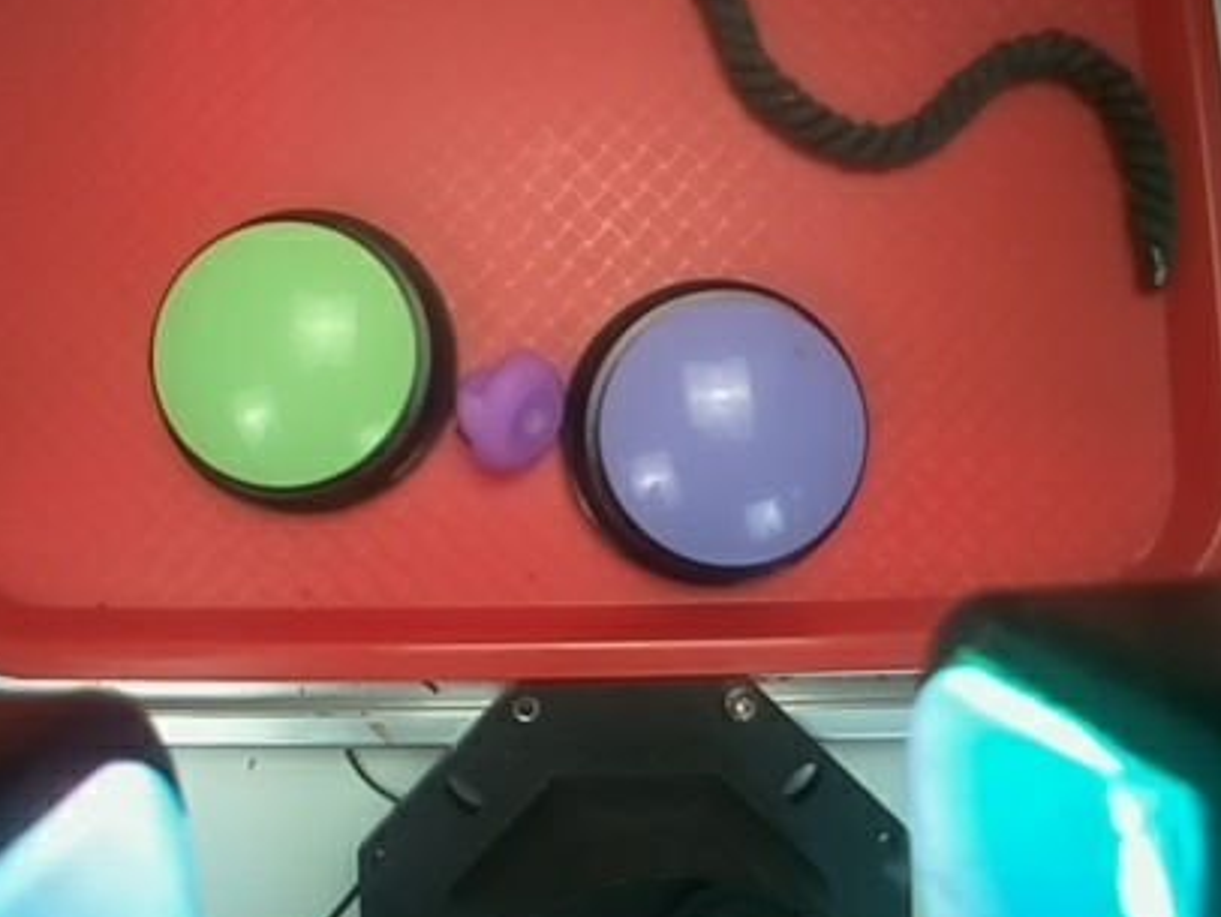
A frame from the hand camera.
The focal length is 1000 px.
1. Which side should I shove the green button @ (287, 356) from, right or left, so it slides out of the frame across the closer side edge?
right
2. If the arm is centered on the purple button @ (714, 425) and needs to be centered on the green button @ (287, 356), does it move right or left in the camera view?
left
